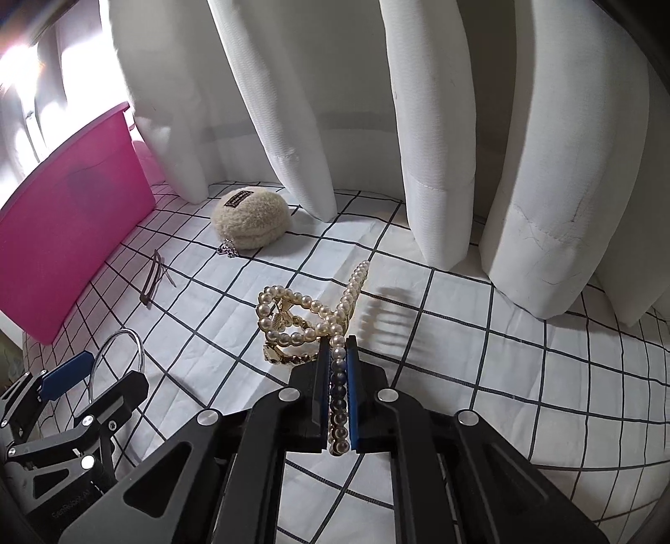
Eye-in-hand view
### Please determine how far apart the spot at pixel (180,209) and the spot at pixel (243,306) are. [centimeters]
22.2 cm.

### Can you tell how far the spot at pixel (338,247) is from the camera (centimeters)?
20.1 cm.

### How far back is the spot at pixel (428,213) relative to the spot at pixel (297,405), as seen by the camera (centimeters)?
7.4 cm.

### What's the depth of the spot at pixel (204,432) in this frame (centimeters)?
5.7 cm.

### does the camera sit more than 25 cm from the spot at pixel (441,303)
No.

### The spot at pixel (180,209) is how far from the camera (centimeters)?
29.6 cm.

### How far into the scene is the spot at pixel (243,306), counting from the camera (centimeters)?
17.8 cm.

